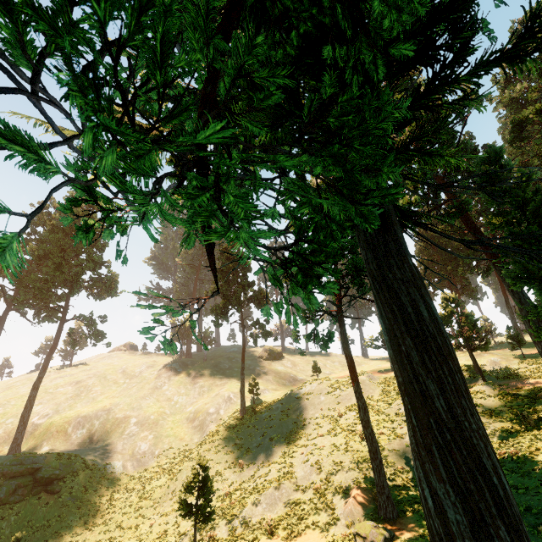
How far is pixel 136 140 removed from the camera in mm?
1019

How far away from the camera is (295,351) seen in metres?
76.3

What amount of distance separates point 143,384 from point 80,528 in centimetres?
2619

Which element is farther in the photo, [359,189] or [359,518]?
[359,518]

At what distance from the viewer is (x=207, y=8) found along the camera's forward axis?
1.15 metres

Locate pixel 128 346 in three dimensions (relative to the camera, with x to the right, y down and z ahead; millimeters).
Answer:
(-41500, 22043, 78812)

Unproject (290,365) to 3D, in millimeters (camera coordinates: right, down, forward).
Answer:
(4074, 20188, 57938)

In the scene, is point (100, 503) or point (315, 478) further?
point (100, 503)

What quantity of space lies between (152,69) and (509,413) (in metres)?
24.5

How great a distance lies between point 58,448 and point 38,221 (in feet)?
103

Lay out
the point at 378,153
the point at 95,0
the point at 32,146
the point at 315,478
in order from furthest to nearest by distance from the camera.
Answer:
the point at 315,478 → the point at 378,153 → the point at 32,146 → the point at 95,0

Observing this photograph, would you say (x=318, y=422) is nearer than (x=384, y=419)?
No

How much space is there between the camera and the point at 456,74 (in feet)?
17.1

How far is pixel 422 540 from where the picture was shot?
1114 cm

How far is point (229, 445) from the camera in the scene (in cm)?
2753

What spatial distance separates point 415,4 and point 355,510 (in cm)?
1862

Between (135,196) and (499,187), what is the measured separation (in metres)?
22.3

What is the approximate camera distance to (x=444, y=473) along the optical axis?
5273 millimetres

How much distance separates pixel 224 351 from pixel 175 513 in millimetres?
44778

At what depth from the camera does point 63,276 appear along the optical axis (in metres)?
34.8

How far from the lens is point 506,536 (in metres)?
4.70

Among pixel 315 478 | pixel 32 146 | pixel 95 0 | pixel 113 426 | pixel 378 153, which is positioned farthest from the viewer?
pixel 113 426

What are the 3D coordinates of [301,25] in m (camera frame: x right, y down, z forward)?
(0.41, -3.29, 3.64)
